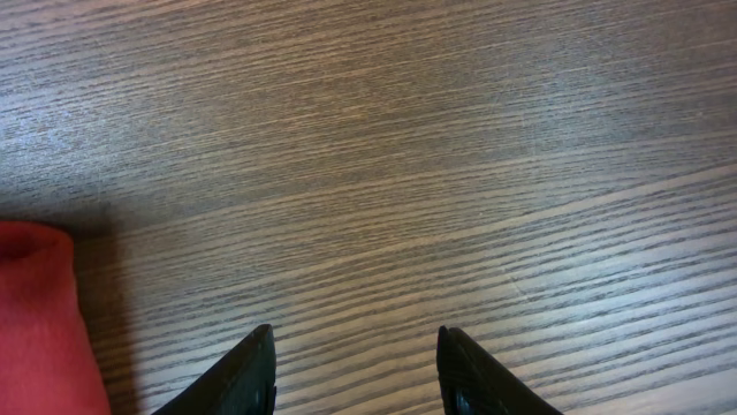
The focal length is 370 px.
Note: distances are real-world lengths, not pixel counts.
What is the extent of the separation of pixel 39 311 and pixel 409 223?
0.15m

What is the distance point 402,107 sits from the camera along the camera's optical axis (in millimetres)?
161

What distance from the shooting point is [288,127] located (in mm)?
160

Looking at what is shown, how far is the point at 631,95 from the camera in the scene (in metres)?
0.17

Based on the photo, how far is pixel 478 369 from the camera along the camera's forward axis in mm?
69

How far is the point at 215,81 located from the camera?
0.512 feet

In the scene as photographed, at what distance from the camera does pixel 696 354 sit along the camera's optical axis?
0.19m

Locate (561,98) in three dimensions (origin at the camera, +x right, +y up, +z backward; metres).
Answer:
(0.087, 0.048, -0.164)

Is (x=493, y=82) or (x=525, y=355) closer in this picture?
(x=493, y=82)

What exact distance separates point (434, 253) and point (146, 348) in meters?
0.14

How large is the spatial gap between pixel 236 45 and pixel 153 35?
0.111 ft

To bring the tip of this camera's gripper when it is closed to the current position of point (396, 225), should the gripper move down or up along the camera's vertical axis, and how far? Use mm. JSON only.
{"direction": "up", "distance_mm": 26}

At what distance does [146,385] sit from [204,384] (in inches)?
5.76

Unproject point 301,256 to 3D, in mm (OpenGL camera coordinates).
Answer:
(-29, -23, -169)

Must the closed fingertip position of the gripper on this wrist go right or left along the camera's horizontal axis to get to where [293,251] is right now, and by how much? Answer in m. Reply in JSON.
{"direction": "left", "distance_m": 0.032}

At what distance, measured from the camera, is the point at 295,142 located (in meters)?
0.16

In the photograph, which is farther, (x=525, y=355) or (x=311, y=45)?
(x=525, y=355)

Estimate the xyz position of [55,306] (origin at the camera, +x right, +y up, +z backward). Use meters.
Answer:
(-0.116, -0.037, -0.138)

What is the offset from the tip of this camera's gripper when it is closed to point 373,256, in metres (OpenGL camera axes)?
(0.004, 0.012, -0.076)

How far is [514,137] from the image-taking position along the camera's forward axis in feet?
0.54

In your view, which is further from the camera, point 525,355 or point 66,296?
point 525,355

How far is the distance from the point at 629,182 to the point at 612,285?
50 mm

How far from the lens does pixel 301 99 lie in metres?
0.16

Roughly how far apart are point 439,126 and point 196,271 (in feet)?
0.41

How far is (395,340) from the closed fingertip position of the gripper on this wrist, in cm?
8.9
